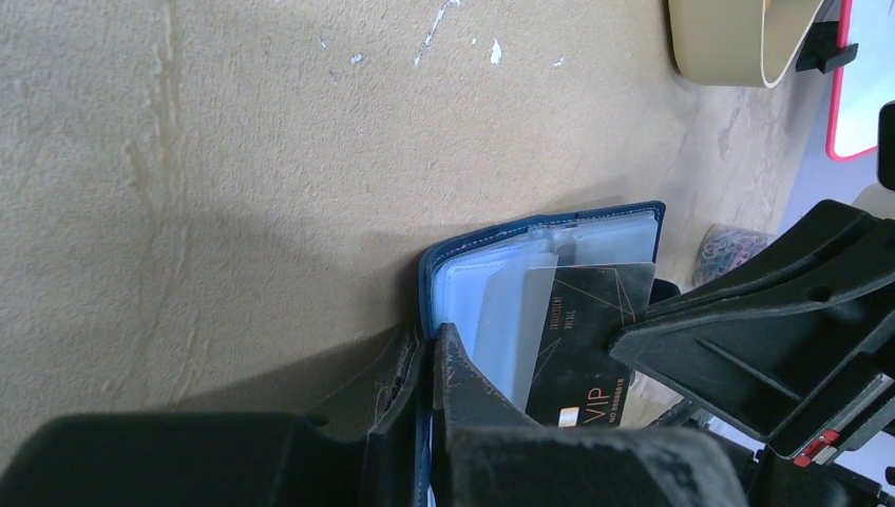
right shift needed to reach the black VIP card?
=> yep
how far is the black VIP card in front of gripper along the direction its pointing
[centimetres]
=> 3.1 cm
